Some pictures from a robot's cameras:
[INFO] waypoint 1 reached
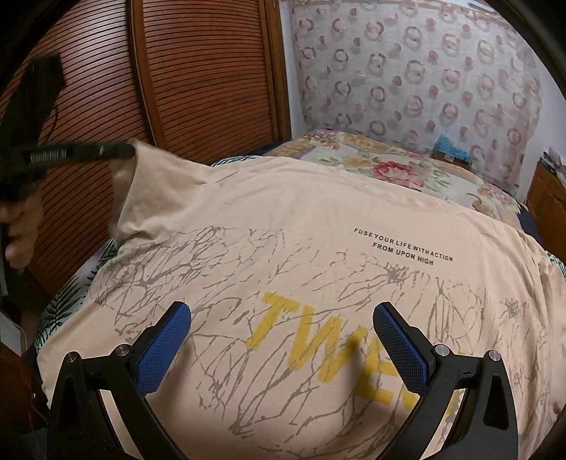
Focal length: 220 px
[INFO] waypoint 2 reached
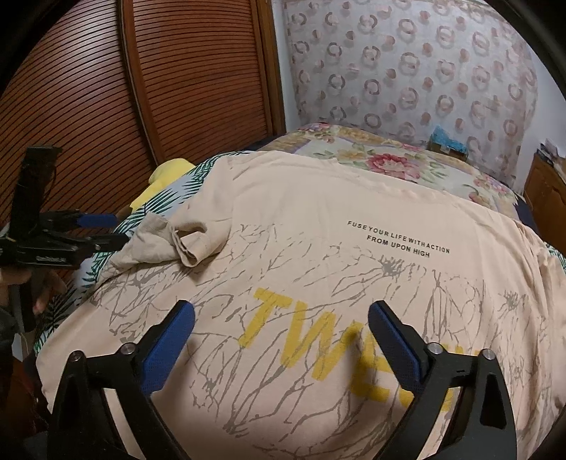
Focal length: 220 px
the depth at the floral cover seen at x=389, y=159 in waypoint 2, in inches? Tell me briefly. Around 37.4 inches.
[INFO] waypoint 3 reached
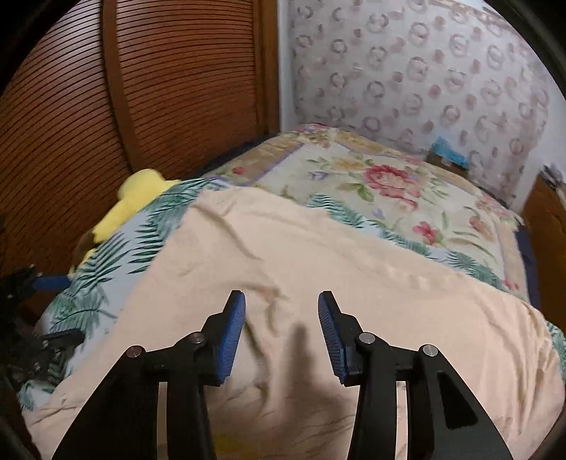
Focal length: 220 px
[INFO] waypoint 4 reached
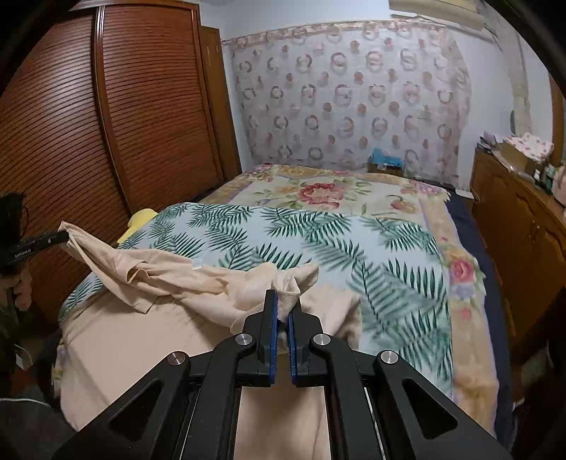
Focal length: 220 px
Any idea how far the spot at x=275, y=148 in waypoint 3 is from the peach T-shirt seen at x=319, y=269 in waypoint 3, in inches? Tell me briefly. It comes to 33.4 inches.
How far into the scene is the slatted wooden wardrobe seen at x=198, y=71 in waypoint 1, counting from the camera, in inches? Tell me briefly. It's 25.2 inches away.
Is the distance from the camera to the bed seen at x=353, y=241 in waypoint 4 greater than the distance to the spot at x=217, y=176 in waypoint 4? No
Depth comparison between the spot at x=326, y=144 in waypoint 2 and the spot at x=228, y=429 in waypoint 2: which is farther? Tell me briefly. The more distant is the spot at x=326, y=144 in waypoint 2.
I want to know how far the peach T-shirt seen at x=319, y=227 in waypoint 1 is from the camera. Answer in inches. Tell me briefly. It's roughly 10.3 inches from the lens.
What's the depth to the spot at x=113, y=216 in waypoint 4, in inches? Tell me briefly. Around 31.5 inches.
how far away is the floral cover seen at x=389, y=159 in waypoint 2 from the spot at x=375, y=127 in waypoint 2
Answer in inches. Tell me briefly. It's about 38.5 inches.
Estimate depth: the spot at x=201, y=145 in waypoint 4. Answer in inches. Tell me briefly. That's 48.2 inches.
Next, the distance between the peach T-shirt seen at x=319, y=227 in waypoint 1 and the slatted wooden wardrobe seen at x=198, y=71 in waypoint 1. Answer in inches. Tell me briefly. I'd say 33.8 inches.
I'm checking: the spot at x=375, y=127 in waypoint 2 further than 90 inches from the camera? No
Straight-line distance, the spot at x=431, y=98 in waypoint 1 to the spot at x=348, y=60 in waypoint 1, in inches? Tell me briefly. Somewhere around 30.3 inches.
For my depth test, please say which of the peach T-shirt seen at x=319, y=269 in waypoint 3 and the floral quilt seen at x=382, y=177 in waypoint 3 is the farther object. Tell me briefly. The floral quilt sits farther back.
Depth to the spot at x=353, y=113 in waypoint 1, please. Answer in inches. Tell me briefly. Close to 65.7 inches.
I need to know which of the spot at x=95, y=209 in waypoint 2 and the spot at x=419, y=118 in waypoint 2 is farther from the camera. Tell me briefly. I'd go with the spot at x=419, y=118 in waypoint 2.
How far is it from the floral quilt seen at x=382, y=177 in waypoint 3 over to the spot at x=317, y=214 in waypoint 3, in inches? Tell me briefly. It's about 29.2 inches.
